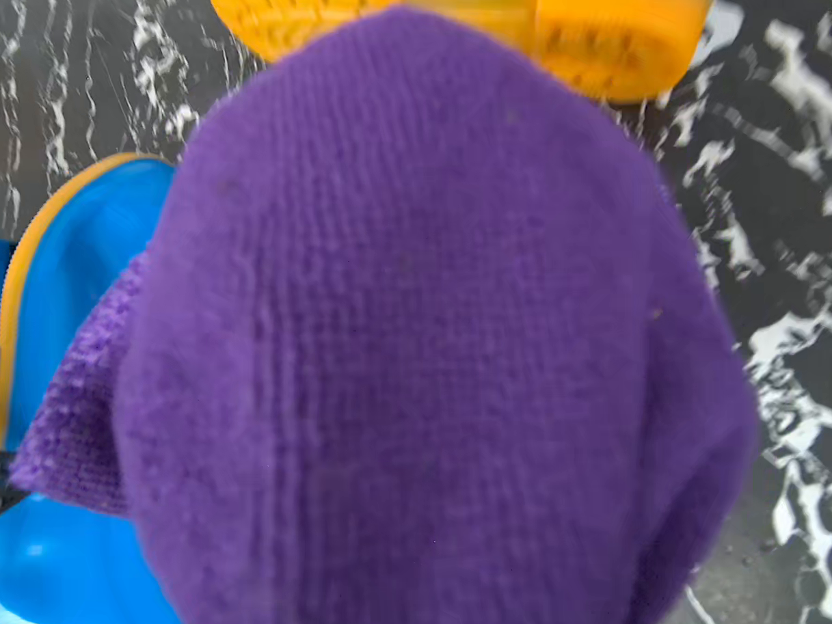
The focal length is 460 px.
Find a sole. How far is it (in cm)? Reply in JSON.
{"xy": [602, 14], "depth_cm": 17.5}
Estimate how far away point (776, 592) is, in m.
0.184
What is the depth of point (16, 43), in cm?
41.5
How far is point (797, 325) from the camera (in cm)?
19.1
